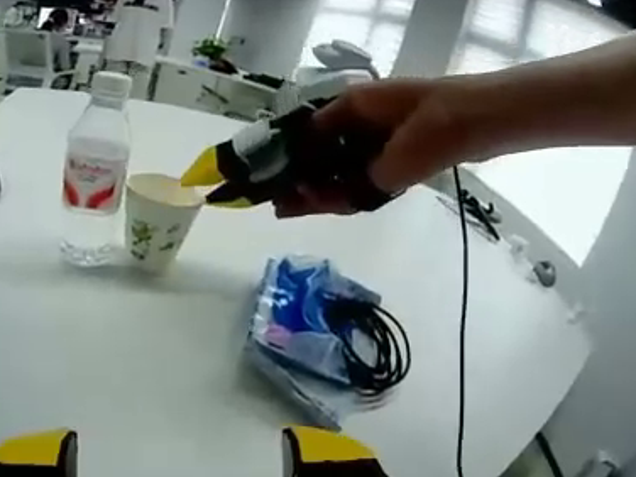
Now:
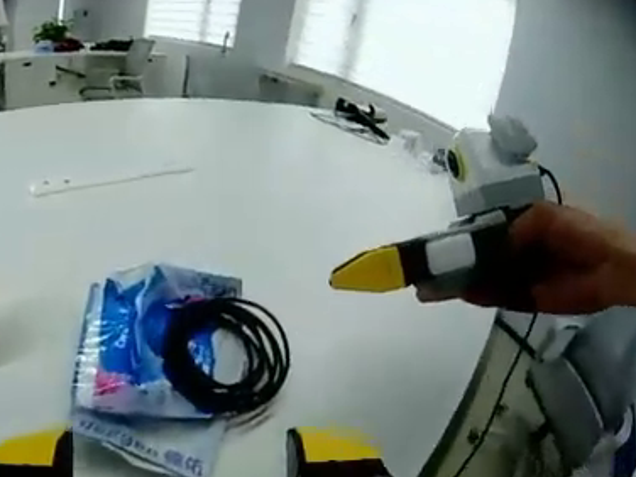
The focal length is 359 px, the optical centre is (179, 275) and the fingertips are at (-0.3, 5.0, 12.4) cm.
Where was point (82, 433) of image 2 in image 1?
[258, 358]
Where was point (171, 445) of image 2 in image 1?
[315, 395]
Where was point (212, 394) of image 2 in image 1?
[354, 366]
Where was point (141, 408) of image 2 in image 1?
[304, 358]
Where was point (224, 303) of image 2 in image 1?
[368, 307]
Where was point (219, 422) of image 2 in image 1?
[350, 392]
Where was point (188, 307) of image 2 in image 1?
[341, 301]
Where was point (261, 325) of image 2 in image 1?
[390, 333]
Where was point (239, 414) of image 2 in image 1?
[364, 393]
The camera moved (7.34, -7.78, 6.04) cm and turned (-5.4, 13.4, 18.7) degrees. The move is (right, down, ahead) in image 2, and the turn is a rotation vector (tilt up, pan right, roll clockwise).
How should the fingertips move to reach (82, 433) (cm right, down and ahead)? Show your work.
In image 1: (258, 358)
Lens distortion: too large to triangulate
Depth ~ 21.0 cm
Right of the camera ~ -6.3 cm
Down from the camera ~ 10.3 cm
Offset = (right, down, depth) - fingertips = (-6.3, 10.3, 21.0) - (-0.3, 5.0, 12.4) = (-6.0, 5.3, 8.6) cm
Would the fingertips close on that exact spot? no
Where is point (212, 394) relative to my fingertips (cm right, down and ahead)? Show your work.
In image 1: (354, 366)
Lens distortion: significant, but it mostly cancels in the depth
Without the rotation = (354, 366) rotated by (5.4, -13.4, -18.7) degrees = (271, 283)
Shift in y = 283 - 394 = -111 px
Pixels from centre = 283 - 275 = 8 px
Depth = (focal length * move down - pixels from centre * move ahead) / shift = (359 * (-7.78) - 8 * 6.04) / (-111) = (-2793.02 - 48.32) / (-111) = -2841.34 / (-111) = 25.6 cm
Right of the camera ~ 2.5 cm
Down from the camera ~ 8.9 cm
Offset = (right, down, depth) - fingertips = (2.5, 8.9, 25.6) - (-0.3, 5.0, 12.4) = (2.8, 3.9, 13.2) cm
Would the fingertips close on that exact spot? no
